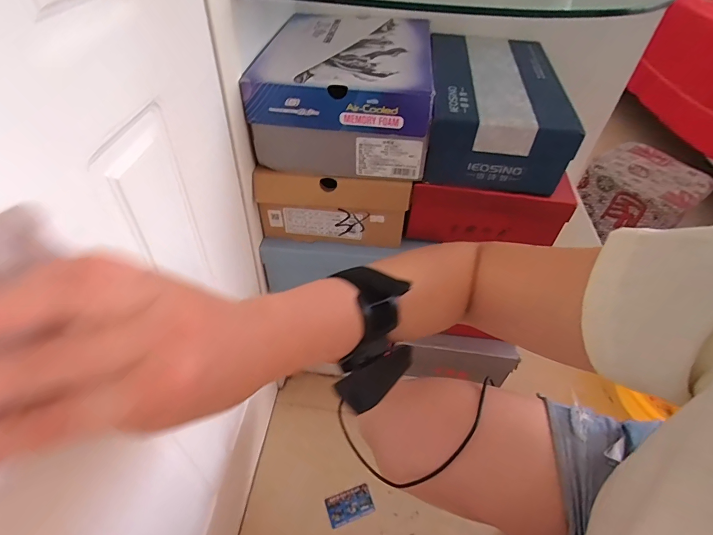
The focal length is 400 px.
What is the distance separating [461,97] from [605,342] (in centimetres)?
36.8

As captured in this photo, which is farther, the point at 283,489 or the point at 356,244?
the point at 283,489

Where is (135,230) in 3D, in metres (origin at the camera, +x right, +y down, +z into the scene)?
(-0.172, -0.029, 0.309)

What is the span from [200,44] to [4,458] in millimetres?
365

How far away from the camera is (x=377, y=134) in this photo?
0.491 metres

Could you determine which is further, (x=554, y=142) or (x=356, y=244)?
(x=356, y=244)

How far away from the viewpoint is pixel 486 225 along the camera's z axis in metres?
0.584

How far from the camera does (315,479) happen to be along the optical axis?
0.776 meters

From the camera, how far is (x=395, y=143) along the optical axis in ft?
1.637

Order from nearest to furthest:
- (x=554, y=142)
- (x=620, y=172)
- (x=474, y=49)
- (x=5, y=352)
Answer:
(x=5, y=352) < (x=554, y=142) < (x=474, y=49) < (x=620, y=172)

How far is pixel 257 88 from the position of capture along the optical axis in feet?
1.529

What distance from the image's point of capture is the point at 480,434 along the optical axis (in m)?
0.549

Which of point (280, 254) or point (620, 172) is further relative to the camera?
point (620, 172)

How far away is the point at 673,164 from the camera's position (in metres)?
1.207

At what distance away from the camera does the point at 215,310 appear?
0.207 m

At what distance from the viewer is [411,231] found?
2.016 ft

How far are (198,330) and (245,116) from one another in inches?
14.96

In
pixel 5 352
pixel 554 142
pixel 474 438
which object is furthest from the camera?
pixel 474 438

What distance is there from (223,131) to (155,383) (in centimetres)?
35.7

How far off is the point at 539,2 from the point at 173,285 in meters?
0.571

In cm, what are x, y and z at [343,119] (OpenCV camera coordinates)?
(-1.5, -17.9, 47.9)

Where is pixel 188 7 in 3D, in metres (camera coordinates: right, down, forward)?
(-0.148, -0.230, 0.351)

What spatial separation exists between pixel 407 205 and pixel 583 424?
376mm
